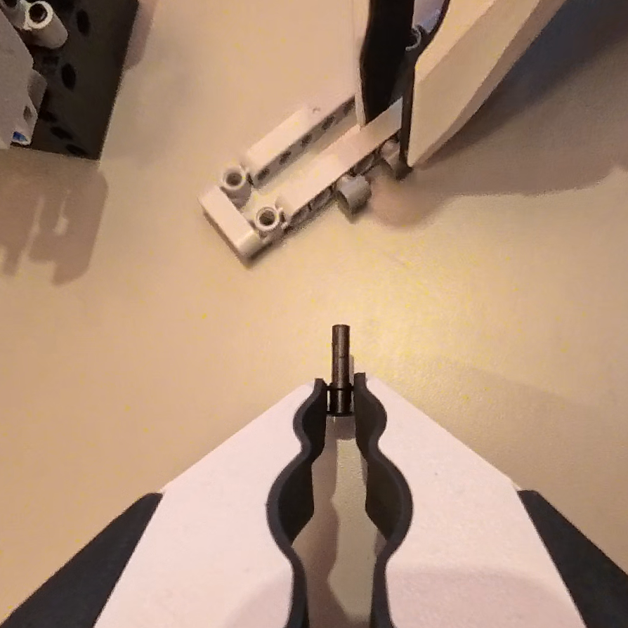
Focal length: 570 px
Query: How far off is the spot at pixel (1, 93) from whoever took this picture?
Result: about 5.9 inches
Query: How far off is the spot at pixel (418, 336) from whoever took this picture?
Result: about 6.5 inches
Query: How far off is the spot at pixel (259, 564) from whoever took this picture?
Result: about 3.0 inches
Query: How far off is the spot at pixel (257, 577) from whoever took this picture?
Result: about 2.9 inches
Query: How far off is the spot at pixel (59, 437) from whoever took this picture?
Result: about 6.6 inches
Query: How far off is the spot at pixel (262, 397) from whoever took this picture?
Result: about 6.5 inches
